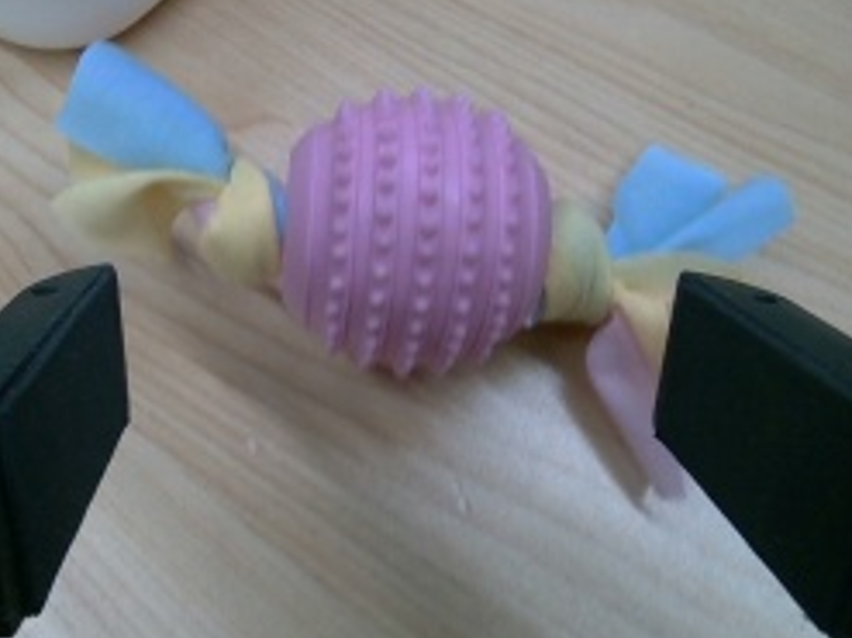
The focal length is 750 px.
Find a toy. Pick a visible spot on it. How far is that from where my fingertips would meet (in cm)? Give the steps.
Where the fingertips would meet: pixel (389, 333), depth ≈ 11.2 cm
Toy: pixel (419, 250), depth ≈ 13.2 cm
Ahead = object depth - fingertip depth = 13.2 - 11.2 = 2.0 cm
Right of the fingertips ≈ 0.7 cm
Down from the fingertips ≈ -1.3 cm
Total distance = sqrt(ahead^2 + right^2 + down^2) = sqrt(2.0^2 + 0.7^2 + (-1.3)^2) = 2.5 cm
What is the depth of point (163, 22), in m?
0.216
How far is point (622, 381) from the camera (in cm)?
15.7
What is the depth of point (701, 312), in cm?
7.9
